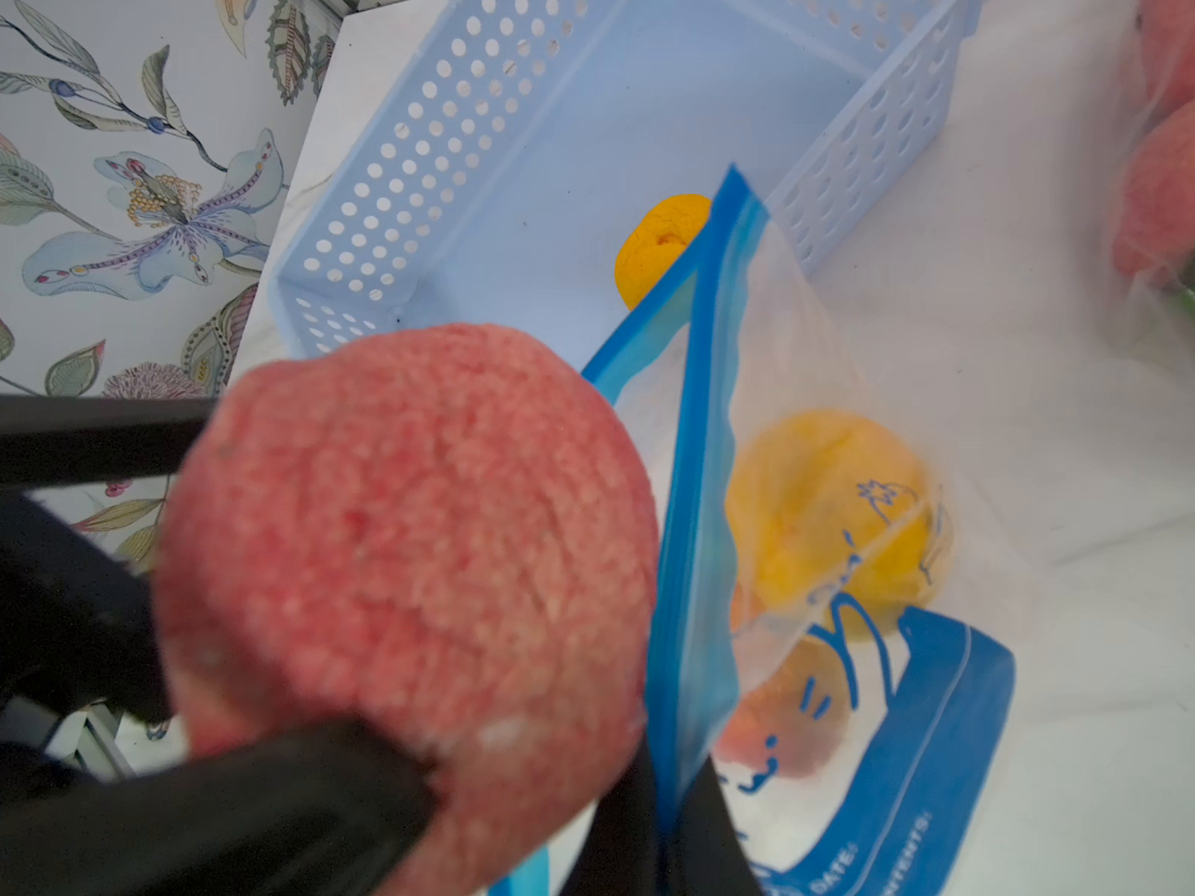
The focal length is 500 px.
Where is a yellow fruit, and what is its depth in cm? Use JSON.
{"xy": [671, 225], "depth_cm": 22.7}
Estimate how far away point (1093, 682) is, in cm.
18.2
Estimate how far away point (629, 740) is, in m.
0.070
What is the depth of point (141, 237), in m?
0.469
